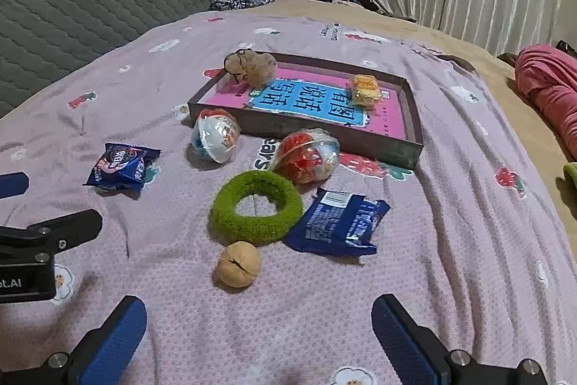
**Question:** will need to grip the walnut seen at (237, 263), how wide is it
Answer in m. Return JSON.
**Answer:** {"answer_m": 0.029}

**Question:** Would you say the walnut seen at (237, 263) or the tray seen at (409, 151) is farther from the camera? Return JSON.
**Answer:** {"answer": "tray"}

